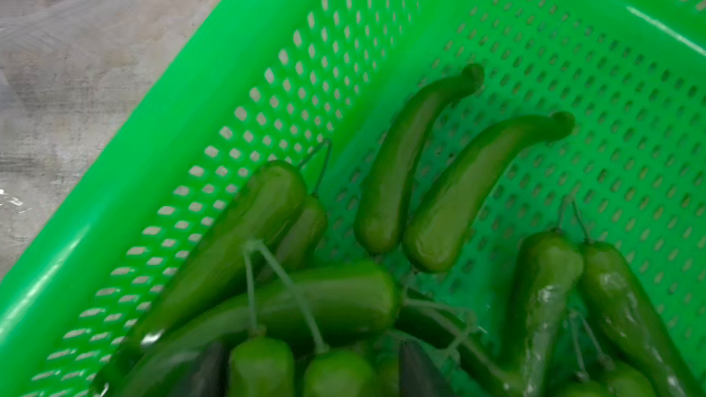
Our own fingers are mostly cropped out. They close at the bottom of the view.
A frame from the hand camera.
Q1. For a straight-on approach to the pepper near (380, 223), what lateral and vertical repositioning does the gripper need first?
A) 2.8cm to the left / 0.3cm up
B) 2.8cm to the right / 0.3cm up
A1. B)

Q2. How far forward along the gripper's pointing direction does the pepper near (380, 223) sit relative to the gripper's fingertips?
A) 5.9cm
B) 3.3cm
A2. A)

